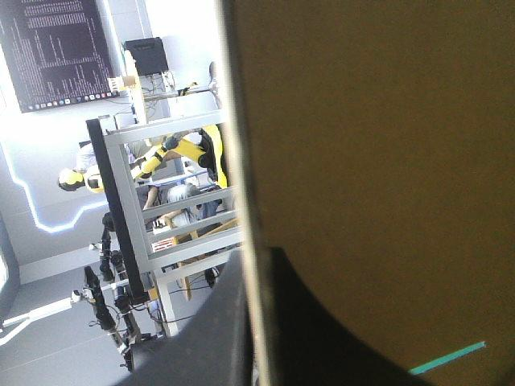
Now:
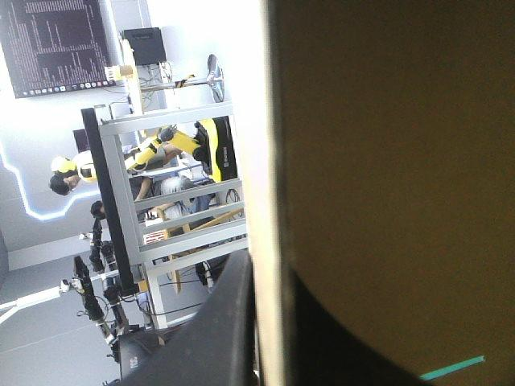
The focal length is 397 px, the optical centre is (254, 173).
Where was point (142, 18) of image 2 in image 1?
[143, 28]
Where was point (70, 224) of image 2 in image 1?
[79, 236]
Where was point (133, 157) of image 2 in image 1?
[139, 166]
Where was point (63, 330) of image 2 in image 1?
[76, 342]
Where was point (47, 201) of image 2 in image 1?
[56, 213]
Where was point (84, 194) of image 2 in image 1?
[92, 205]
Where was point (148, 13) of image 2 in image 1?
[149, 24]
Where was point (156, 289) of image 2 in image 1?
[166, 296]
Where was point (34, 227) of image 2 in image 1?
[44, 240]
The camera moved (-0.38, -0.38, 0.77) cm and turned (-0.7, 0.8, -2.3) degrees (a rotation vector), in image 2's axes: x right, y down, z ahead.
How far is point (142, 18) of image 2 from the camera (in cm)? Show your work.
Same point in image 1: (143, 28)
Lens distortion: small
Without the rotation = (143, 28) rotated by (0.7, -0.8, 2.3) degrees = (143, 17)
Shift in x = 143 − 142 = 1 px, too small to triangulate
Estimated depth ≈ 578.7 cm
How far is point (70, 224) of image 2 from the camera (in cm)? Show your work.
Same point in image 1: (79, 236)
Lens distortion: small
Without the rotation = (79, 236) rotated by (0.7, -0.8, 2.3) degrees = (70, 224)
Shift in x = 70 − 70 = 0 px, too small to triangulate
Estimated depth ≈ 582.0 cm
